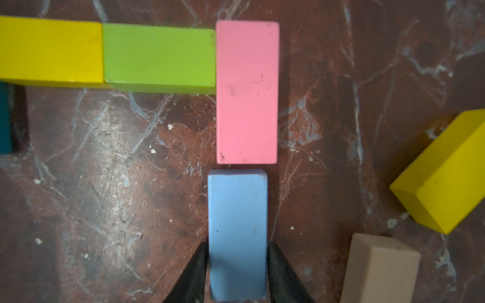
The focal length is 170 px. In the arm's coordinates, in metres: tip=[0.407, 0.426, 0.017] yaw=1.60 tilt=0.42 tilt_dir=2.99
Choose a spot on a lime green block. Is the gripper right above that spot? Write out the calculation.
Lime green block: pixel (157, 59)
Where the gripper would land: (238, 249)
Offset right in the picture ≈ -0.037 m
Offset up in the picture ≈ 0.090 m
Picture right, in the arm's axes = (cos(yaw), sin(yaw)) = (cos(1.60), sin(1.60)) = (-0.029, 1.000)
Picture up, in the arm's axes = (-sin(yaw), cos(yaw)) = (-1.000, -0.029)
Move = offset right · picture right + offset up · picture up = -0.037 · (-0.029, 1.000) + 0.090 · (-1.000, -0.029) = (-0.089, -0.040) m
Goal = tip + move = (0.407, 0.426) + (-0.089, -0.040) = (0.318, 0.386) m
Length of the move = √((-0.089)² + (-0.040)²) = 0.098 m
Lined up (within 0.02 m)? 0.098 ≥ 0.02, so no
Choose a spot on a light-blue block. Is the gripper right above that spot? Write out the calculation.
Light-blue block: pixel (238, 187)
Where the gripper would land: (238, 249)
Offset right in the picture ≈ -0.001 m
Offset up in the picture ≈ 0.035 m
Picture right, in the arm's axes = (cos(yaw), sin(yaw)) = (cos(1.60), sin(1.60)) = (-0.029, 1.000)
Picture up, in the arm's axes = (-sin(yaw), cos(yaw)) = (-1.000, -0.029)
Move = offset right · picture right + offset up · picture up = -0.001 · (-0.029, 1.000) + 0.035 · (-1.000, -0.029) = (-0.035, -0.002) m
Goal = tip + move = (0.407, 0.426) + (-0.035, -0.002) = (0.372, 0.424) m
Length of the move = √((-0.035)² + (-0.002)²) = 0.035 m
Lined up (within 0.02 m)? 0.035 ≥ 0.02, so no
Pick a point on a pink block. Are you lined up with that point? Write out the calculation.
Pink block: pixel (248, 40)
Where the gripper would land: (238, 249)
Offset right in the picture ≈ 0.003 m
Offset up in the picture ≈ 0.098 m
Picture right, in the arm's axes = (cos(yaw), sin(yaw)) = (cos(1.60), sin(1.60)) = (-0.029, 1.000)
Picture up, in the arm's axes = (-sin(yaw), cos(yaw)) = (-1.000, -0.029)
Move = offset right · picture right + offset up · picture up = 0.003 · (-0.029, 1.000) + 0.098 · (-1.000, -0.029) = (-0.098, 0.000) m
Goal = tip + move = (0.407, 0.426) + (-0.098, 0.000) = (0.309, 0.426) m
Length of the move = √((-0.098)² + 0.000²) = 0.098 m
Lined up (within 0.02 m)? 0.098 ≥ 0.02, so no
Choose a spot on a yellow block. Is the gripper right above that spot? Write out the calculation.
Yellow block: pixel (51, 52)
Where the gripper would land: (238, 249)
Offset right in the picture ≈ -0.082 m
Offset up in the picture ≈ 0.091 m
Picture right, in the arm's axes = (cos(yaw), sin(yaw)) = (cos(1.60), sin(1.60)) = (-0.029, 1.000)
Picture up, in the arm's axes = (-sin(yaw), cos(yaw)) = (-1.000, -0.029)
Move = offset right · picture right + offset up · picture up = -0.082 · (-0.029, 1.000) + 0.091 · (-1.000, -0.029) = (-0.089, -0.085) m
Goal = tip + move = (0.407, 0.426) + (-0.089, -0.085) = (0.318, 0.341) m
Length of the move = √((-0.089)² + (-0.085)²) = 0.123 m
Lined up (within 0.02 m)? 0.123 ≥ 0.02, so no
